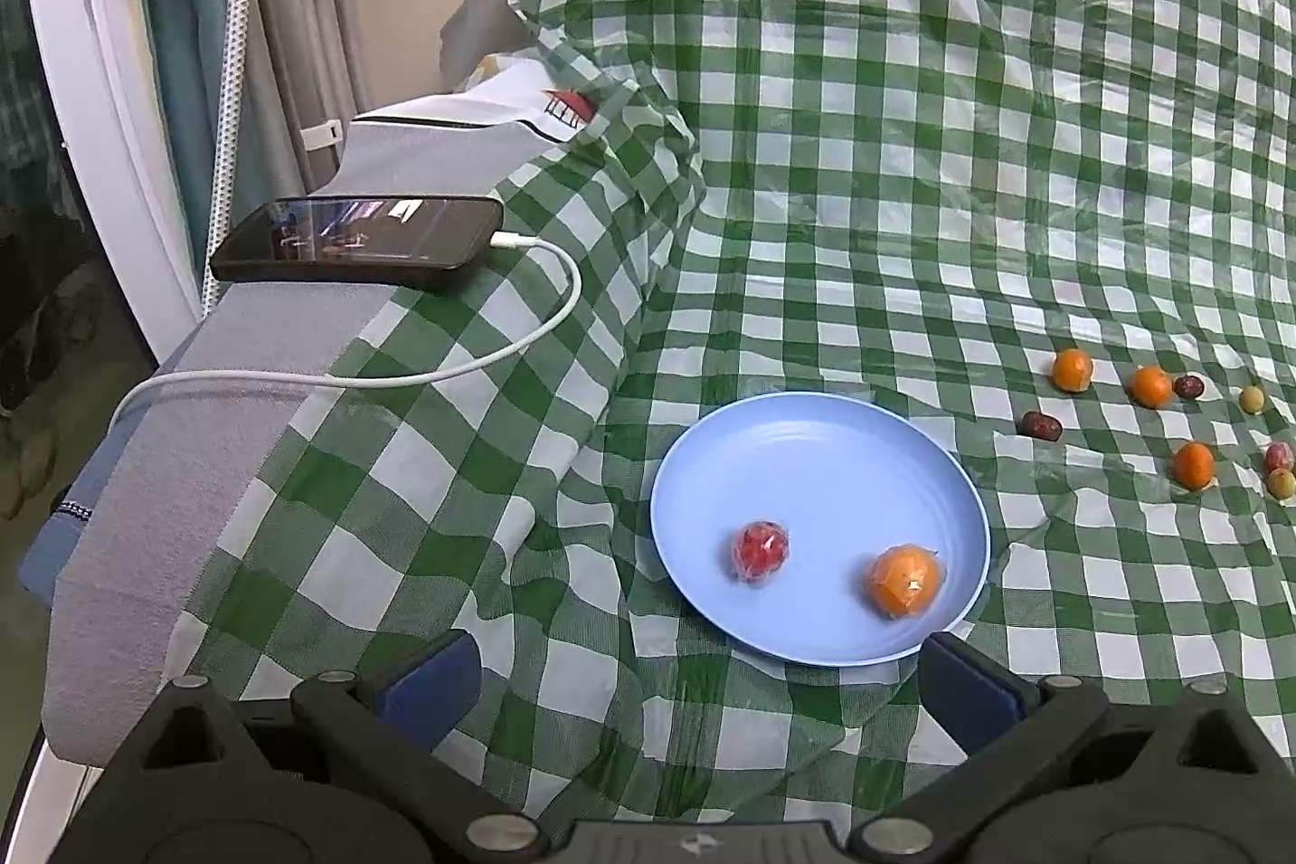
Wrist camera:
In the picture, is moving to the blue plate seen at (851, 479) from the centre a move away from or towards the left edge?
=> away from
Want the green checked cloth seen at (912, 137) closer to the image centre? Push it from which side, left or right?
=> right
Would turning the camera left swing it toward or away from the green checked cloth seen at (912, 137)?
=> away from
